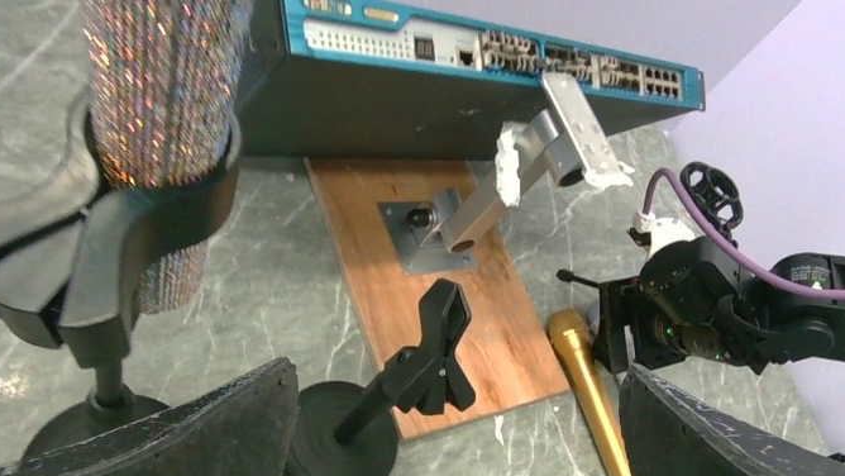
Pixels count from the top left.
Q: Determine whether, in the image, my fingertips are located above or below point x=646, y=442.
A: Above.
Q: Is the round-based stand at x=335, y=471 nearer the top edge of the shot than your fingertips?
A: Nope.
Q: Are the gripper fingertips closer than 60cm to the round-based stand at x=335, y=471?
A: Yep.
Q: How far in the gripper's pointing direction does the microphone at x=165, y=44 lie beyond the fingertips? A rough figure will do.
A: About 5cm.
